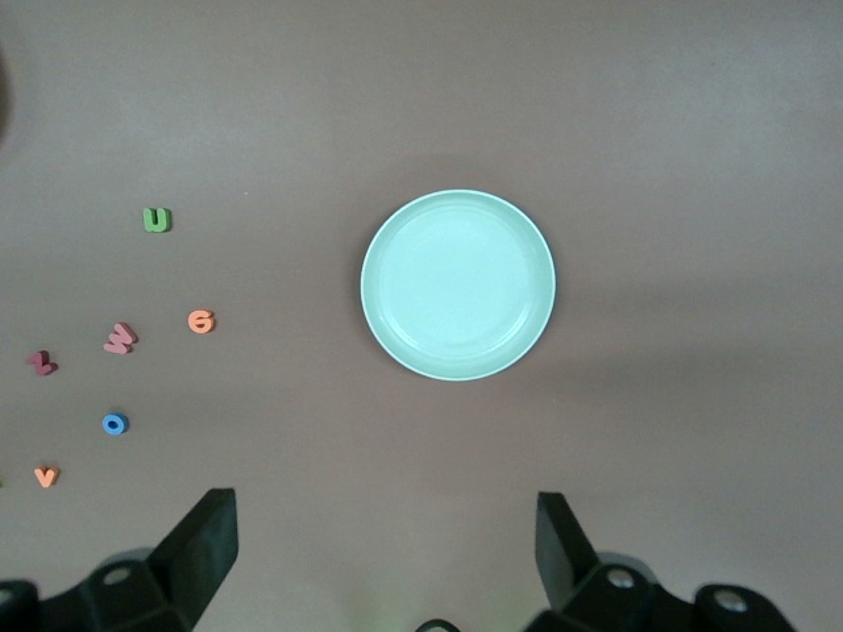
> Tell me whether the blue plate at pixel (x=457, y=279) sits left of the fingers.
No.
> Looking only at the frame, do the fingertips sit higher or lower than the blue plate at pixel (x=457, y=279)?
The fingertips are lower in the frame.
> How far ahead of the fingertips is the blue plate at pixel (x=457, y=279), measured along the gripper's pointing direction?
About 15.1 inches, forward only.
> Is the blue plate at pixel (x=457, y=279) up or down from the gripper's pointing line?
Shift up.
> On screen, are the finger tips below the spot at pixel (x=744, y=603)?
No.
